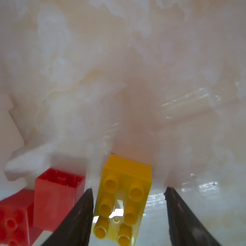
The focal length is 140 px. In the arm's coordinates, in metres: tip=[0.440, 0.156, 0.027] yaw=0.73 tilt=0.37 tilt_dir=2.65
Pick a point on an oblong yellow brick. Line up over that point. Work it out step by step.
Oblong yellow brick: at (123, 200)
Spot straight below the gripper: (128, 198)
Offset right in the image ≈ -0.002 m
Offset up in the image ≈ 0.004 m
Image right, in the arm's axes = (cos(yaw), sin(yaw)) = (cos(0.73), sin(0.73)) = (0.745, 0.667)
Image up, in the arm's axes = (-sin(yaw), cos(yaw)) = (-0.667, 0.745)
Move = offset right × image right + offset up × image up = -0.002 × (0.745, 0.667) + 0.004 × (-0.667, 0.745) = (-0.004, 0.002) m
New position = tip + move = (0.440, 0.156) + (-0.004, 0.002) = (0.436, 0.158) m
Distance to move = √((-0.004)² + 0.002²) = 0.004 m
Lined up before the move (within 0.02 m)? 0.004 < 0.02, so yes
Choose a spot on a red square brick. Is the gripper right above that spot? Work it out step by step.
Red square brick: at (56, 202)
Spot straight below the gripper: (128, 198)
Offset right in the image ≈ -0.051 m
Offset up in the image ≈ -0.004 m
Image right, in the arm's axes = (cos(yaw), sin(yaw)) = (cos(0.73), sin(0.73)) = (0.745, 0.667)
Image up, in the arm's axes = (-sin(yaw), cos(yaw)) = (-0.667, 0.745)
Move = offset right × image right + offset up × image up = -0.051 × (0.745, 0.667) + (-0.004) × (-0.667, 0.745) = (-0.035, -0.037) m
New position = tip + move = (0.440, 0.156) + (-0.035, -0.037) = (0.405, 0.119) m
Distance to move = √((-0.035)² + (-0.037)²) = 0.051 m
Lined up (within 0.02 m)? 0.051 ≥ 0.02, so no
